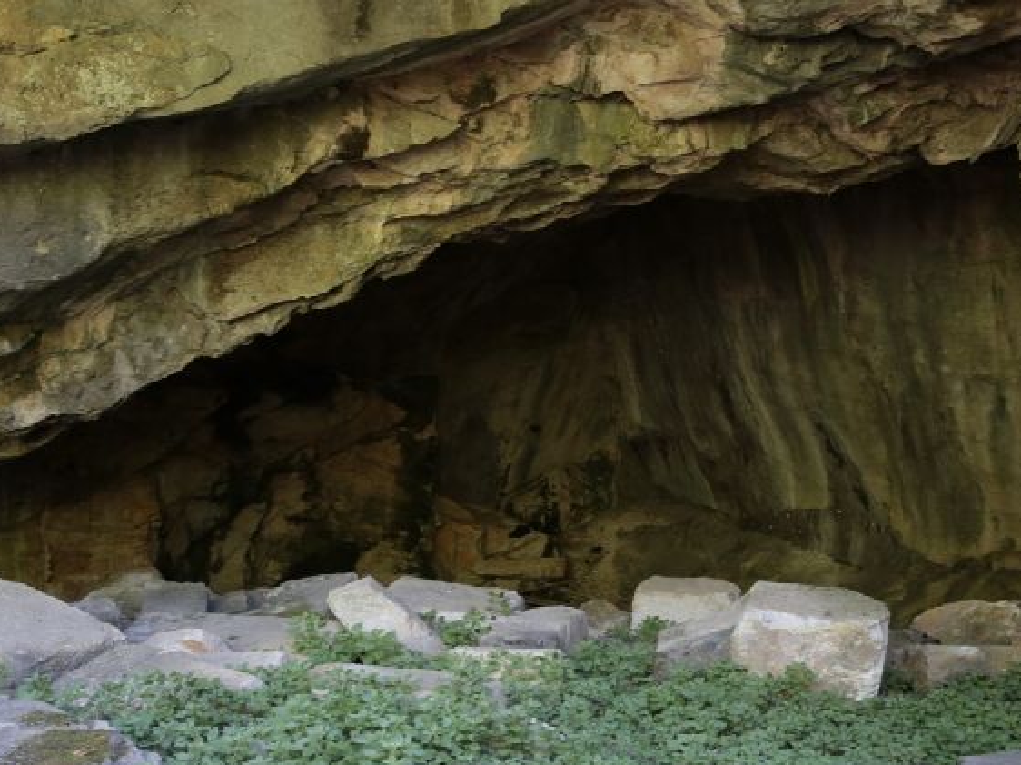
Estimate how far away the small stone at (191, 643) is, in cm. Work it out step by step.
Edges: (142, 641), (225, 641)
Physical size ~ 38.2 cm
Apparent size = 225 - 142 = 83 px
Focal length ~ 1340 px
Distance = focal length * physical size / apparent size = 1340 * 38.2 / 83 = 616.7 cm
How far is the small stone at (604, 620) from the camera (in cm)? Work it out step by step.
Edges: (586, 618), (630, 618)
Physical size ~ 29.2 cm
Apparent size = 630 - 586 = 44 px
Distance = focal length * physical size / apparent size = 1340 * 29.2 / 44 = 889.3 cm
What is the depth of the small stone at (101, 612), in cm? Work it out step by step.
Edges: (78, 600), (122, 623)
Physical size ~ 27.8 cm
Apparent size = sqrt((122 - 78)**2 + (623 - 600)**2) = 50 px
Distance = focal length * physical size / apparent size = 1340 * 27.8 / 50 = 745.0 cm
